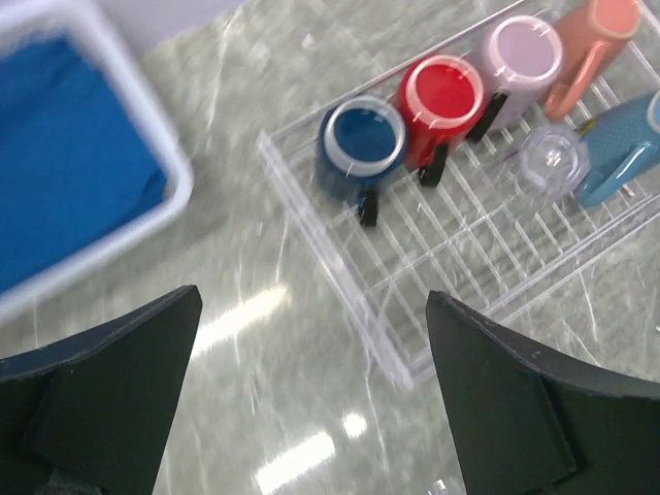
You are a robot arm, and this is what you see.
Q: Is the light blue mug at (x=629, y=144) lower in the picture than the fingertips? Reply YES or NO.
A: NO.
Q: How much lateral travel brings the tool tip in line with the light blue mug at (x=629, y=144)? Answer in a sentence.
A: The lateral shift required before the jaws line up with the light blue mug at (x=629, y=144) is 29.4 cm to the right.
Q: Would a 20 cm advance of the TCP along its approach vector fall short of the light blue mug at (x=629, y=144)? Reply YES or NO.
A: YES
